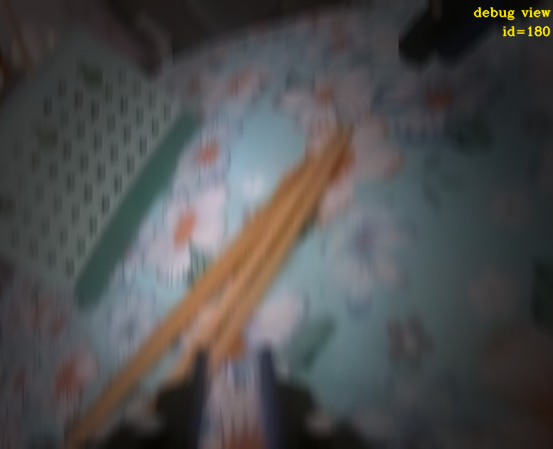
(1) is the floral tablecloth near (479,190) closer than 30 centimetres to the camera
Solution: yes
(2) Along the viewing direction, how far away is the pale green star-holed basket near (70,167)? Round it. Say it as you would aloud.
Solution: twenty-two centimetres
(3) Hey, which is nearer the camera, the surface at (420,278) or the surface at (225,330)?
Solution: the surface at (420,278)
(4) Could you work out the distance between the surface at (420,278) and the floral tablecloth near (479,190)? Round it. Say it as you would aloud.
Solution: five centimetres
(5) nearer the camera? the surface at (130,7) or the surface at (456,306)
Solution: the surface at (456,306)
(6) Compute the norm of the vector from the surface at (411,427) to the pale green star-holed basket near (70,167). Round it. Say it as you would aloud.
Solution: twenty-five centimetres
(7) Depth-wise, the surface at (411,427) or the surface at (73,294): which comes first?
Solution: the surface at (411,427)
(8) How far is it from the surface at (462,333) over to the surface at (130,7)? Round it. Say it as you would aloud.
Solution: two hundred twenty-five centimetres
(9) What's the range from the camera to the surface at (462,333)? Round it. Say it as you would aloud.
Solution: ten centimetres
